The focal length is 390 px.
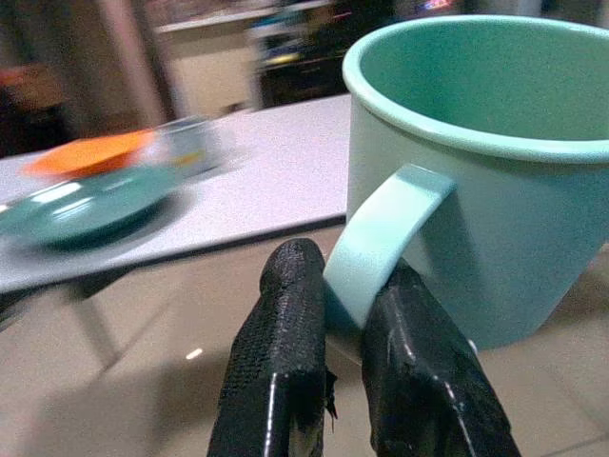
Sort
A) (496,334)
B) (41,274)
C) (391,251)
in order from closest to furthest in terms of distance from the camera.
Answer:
(391,251)
(496,334)
(41,274)

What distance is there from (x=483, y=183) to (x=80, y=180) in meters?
0.610

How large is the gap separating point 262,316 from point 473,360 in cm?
3.6

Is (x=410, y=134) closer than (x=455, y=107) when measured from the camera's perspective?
Yes

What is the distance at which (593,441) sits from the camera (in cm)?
83.0

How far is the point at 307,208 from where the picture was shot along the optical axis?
0.458 metres

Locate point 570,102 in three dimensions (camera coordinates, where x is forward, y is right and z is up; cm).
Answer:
(12.3, 8.4, 4.0)

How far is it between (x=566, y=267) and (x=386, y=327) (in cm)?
6.5

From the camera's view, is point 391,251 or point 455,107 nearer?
point 391,251

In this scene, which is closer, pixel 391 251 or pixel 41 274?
pixel 391 251

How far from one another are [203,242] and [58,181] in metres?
0.300

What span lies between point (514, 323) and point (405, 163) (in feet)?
0.208

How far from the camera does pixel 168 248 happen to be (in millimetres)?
423

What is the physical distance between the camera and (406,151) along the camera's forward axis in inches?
3.33

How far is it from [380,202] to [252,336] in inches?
1.43

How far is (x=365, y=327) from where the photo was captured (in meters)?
0.075

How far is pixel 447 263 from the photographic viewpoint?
0.098 m

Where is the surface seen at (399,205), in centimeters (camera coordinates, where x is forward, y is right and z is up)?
(7.8, 1.8, 0.4)

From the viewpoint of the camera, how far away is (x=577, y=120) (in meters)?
0.122

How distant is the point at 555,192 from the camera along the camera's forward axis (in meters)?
0.080

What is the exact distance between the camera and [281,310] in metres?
0.067

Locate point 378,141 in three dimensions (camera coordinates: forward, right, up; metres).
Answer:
(0.091, 0.017, 0.020)

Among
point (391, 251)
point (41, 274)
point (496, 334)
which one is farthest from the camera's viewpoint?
point (41, 274)
